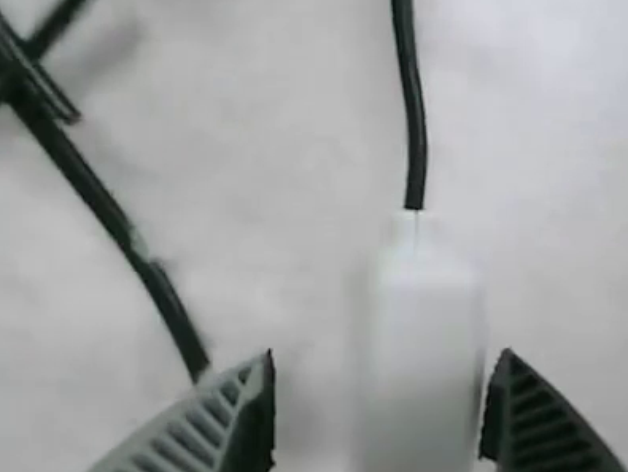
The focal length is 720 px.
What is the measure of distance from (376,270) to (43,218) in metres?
0.063

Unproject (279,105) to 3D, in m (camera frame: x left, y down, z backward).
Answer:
(0.006, -0.023, -0.126)

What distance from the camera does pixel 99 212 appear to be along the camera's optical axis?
0.133 meters

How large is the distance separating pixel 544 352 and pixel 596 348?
0.011 m

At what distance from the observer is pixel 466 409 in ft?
0.476

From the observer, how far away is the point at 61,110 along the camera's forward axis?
0.409ft

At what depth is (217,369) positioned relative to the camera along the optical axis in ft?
0.490

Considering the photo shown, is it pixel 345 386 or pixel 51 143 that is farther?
pixel 345 386

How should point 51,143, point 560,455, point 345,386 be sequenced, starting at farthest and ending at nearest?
point 345,386 → point 51,143 → point 560,455

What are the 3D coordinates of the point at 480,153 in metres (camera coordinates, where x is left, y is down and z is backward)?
(-0.030, -0.015, -0.130)

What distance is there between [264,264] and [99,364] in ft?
0.136

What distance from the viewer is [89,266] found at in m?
0.139

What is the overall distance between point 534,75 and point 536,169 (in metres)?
0.017

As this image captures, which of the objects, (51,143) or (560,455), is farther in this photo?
(51,143)

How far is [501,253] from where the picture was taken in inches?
5.46

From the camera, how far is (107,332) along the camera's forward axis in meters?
0.145

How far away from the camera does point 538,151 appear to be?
13.0 cm

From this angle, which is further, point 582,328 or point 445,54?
point 582,328

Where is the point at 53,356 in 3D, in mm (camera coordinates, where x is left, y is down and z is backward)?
(53, 25, -147)

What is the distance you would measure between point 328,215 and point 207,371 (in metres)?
0.043

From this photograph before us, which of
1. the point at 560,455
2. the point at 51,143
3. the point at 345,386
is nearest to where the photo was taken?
the point at 560,455

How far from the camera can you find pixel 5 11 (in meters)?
0.118

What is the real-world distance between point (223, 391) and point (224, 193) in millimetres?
36
